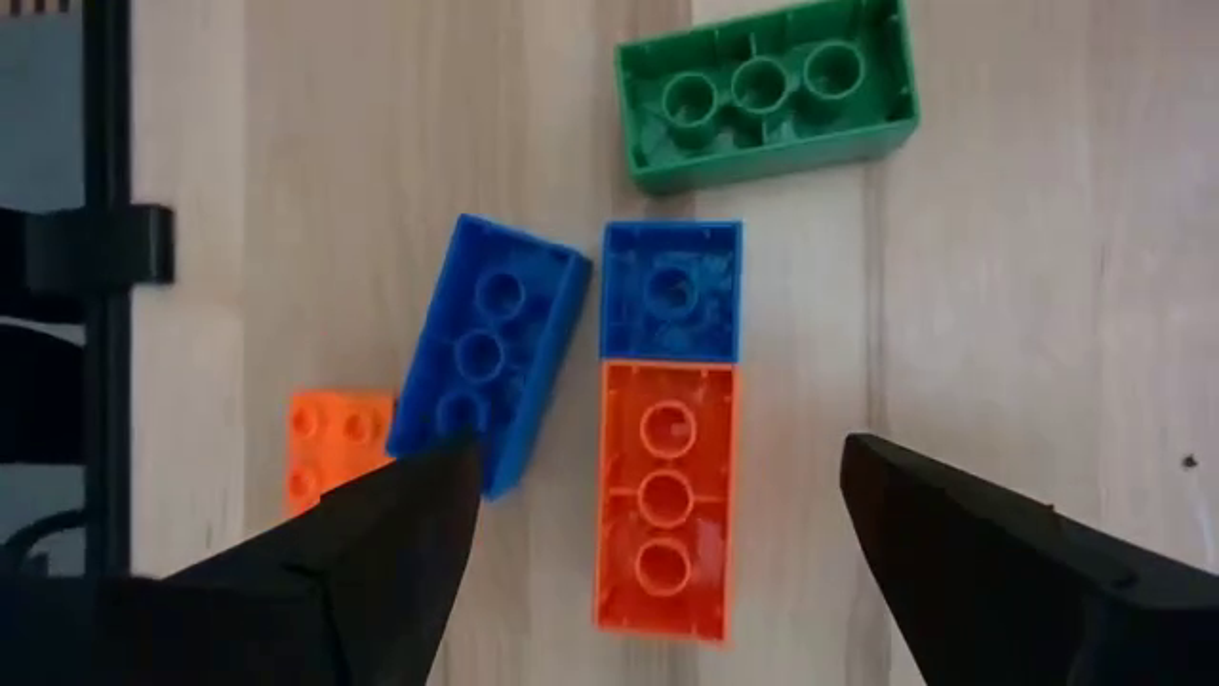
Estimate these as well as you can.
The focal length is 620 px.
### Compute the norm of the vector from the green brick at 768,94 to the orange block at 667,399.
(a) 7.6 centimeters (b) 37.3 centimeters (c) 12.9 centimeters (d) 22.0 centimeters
(a) 7.6 centimeters

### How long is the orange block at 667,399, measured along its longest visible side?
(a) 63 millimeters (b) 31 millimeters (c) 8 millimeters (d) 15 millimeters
(a) 63 millimeters

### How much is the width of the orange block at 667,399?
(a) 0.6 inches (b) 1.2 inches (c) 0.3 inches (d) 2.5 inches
(b) 1.2 inches

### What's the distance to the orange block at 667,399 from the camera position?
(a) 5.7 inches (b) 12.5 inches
(a) 5.7 inches

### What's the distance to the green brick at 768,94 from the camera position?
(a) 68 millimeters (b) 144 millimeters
(b) 144 millimeters

